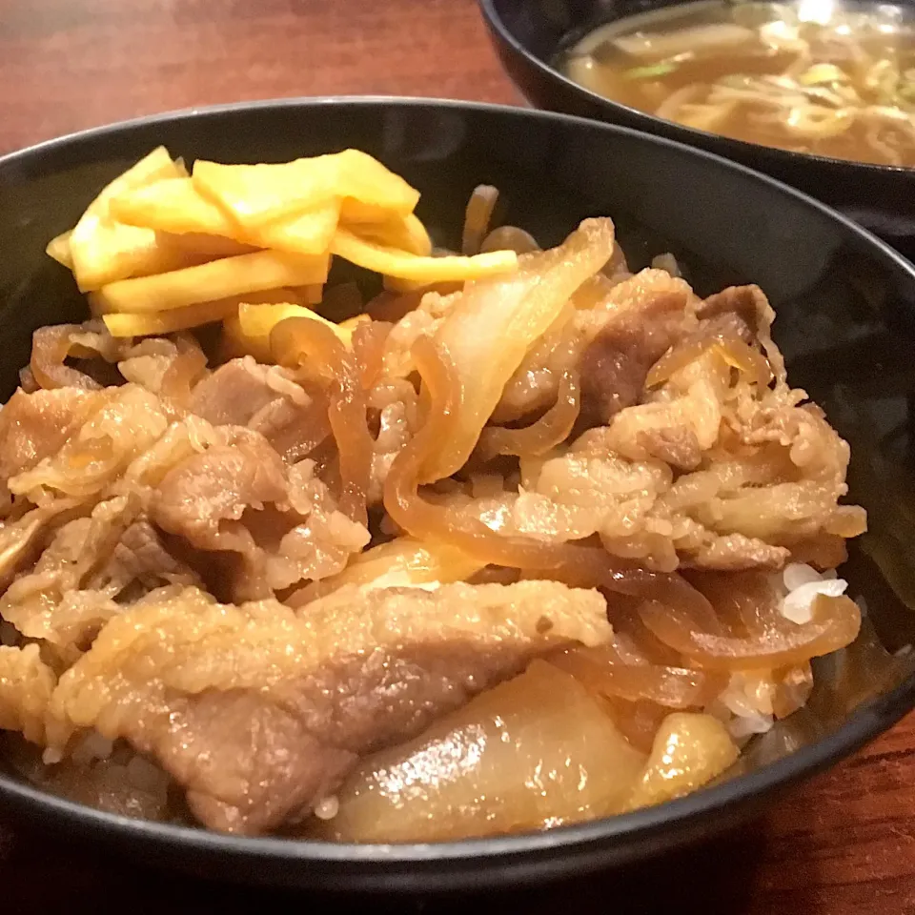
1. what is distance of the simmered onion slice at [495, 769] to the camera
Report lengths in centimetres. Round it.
about 20 cm
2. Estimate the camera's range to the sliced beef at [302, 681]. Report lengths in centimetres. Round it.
about 20 cm
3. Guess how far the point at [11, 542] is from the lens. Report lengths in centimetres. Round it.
about 22 cm
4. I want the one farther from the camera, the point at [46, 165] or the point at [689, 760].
the point at [46, 165]
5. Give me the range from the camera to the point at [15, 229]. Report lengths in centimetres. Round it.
about 27 cm
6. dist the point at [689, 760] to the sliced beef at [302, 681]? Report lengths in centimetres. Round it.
about 5 cm
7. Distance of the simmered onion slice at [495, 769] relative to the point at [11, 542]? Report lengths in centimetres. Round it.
about 8 cm
